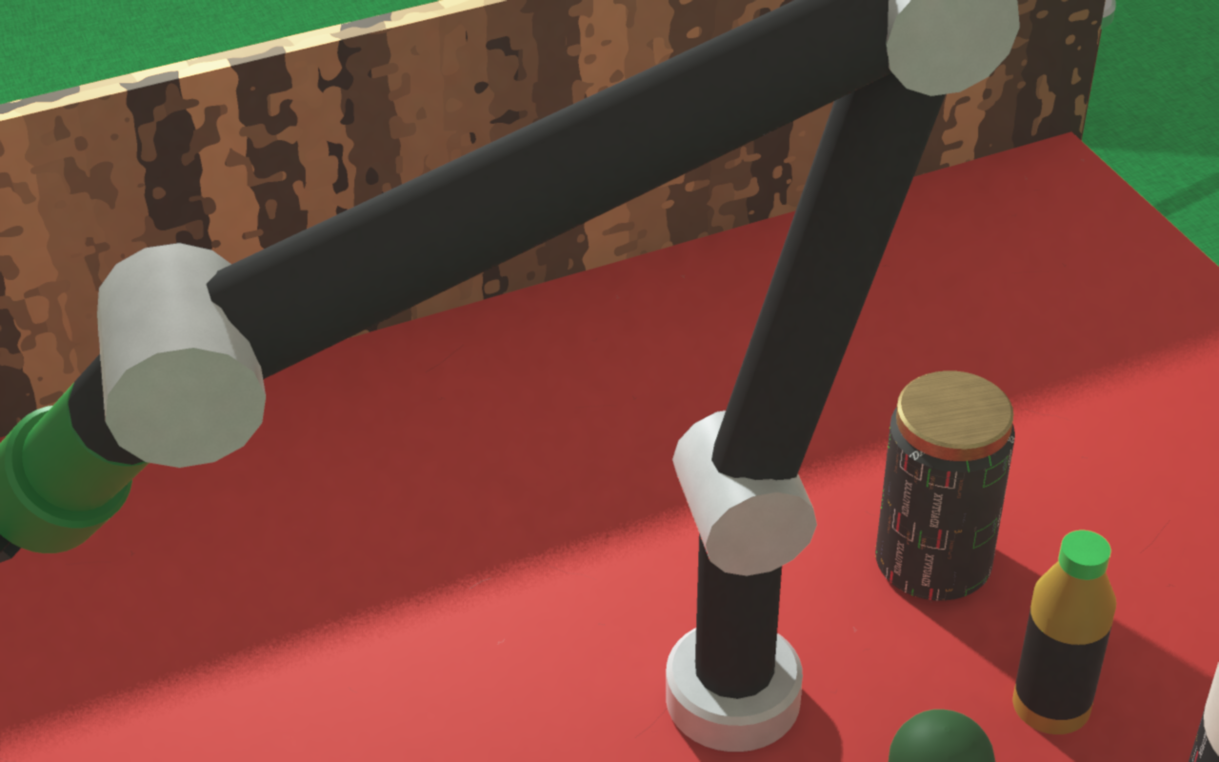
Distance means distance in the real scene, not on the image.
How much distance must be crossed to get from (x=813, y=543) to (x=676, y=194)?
1.207 ft

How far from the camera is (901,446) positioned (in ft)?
4.317

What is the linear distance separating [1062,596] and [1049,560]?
7.52 inches

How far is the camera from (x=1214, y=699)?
3.580 ft

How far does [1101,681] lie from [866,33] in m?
0.572

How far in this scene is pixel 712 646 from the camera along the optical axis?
1256 mm

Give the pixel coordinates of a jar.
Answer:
[945,485]

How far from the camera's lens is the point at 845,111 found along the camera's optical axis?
1015 mm

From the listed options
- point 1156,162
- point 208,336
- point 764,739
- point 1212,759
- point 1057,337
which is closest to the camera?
point 208,336

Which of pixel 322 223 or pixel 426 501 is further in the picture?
pixel 426 501

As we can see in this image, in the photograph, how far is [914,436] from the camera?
1301 millimetres

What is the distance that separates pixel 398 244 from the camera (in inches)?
34.84

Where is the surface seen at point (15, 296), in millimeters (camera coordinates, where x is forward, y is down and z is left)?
(1450, -62, 435)

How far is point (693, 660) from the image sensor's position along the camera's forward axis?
1306 mm

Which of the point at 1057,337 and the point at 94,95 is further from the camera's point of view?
the point at 1057,337

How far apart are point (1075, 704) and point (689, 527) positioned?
31.1 cm

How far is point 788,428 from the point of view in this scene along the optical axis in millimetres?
1128

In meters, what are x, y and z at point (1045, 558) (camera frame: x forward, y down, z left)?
(1.419, 0.127, -0.313)
